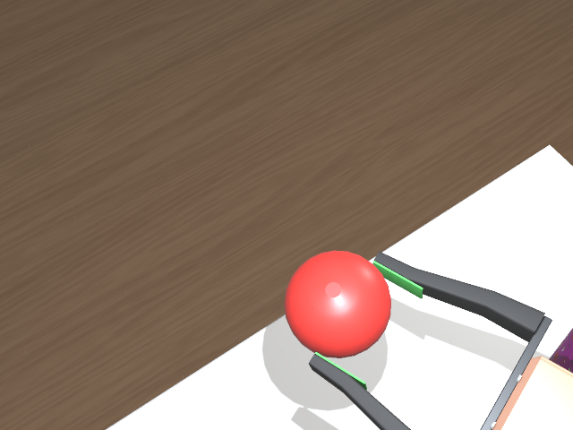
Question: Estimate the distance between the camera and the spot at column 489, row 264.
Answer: 871 millimetres

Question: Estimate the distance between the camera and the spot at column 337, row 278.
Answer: 526 millimetres

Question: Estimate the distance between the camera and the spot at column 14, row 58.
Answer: 2066 millimetres

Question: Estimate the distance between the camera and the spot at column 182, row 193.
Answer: 1856 millimetres

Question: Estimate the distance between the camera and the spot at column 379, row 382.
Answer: 802 millimetres

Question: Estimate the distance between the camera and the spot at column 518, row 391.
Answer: 509 millimetres

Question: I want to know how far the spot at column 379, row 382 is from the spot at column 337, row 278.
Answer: 308 millimetres

